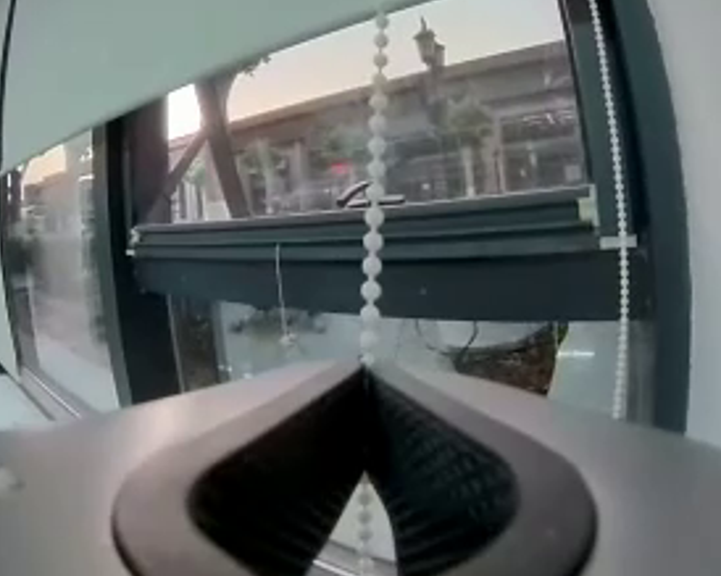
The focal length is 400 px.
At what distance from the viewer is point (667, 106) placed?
251 millimetres

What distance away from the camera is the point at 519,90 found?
14.43 inches

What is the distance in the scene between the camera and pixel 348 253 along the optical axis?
474 mm

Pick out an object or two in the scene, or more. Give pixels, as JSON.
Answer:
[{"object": "bead chain", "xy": [380, 88]}]

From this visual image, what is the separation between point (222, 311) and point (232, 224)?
23.6cm

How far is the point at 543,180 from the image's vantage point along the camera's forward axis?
1.244 ft

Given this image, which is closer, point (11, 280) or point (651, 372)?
point (651, 372)

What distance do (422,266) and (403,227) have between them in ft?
0.158

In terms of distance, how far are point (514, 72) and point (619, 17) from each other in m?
0.131

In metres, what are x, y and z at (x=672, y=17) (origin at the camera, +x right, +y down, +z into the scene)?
(0.261, -0.204, 0.220)

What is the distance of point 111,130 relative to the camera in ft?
2.173

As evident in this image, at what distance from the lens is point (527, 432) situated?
0.074 metres

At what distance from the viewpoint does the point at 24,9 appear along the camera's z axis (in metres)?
0.823

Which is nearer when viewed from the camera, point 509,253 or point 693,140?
point 693,140

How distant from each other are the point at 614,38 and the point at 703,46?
0.263 feet

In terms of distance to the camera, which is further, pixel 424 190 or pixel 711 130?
pixel 424 190

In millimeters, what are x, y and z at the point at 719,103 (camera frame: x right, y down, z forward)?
(287, -125, 223)

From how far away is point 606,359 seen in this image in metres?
0.433
